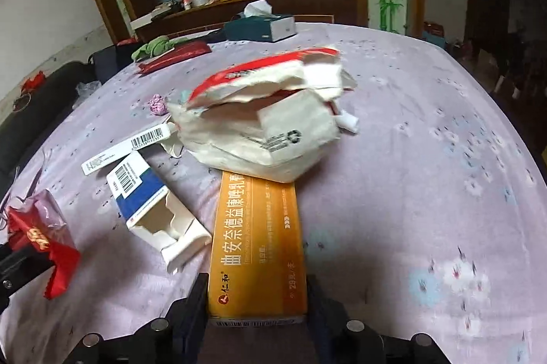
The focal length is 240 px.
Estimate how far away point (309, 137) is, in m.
0.109
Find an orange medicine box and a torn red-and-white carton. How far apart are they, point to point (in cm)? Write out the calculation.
Orange medicine box: pixel (256, 285), depth ≈ 10.5 cm
Torn red-and-white carton: pixel (262, 117), depth ≈ 10.3 cm
Difference across the image ≈ 7.6 cm
Depth difference = 10.5 - 10.3 = 0.2 cm
Straight-line distance = √(difference across the image² + depth difference²) = √(7.6² + 0.2²) = 7.6 cm
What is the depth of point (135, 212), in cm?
13.3
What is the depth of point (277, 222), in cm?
12.6
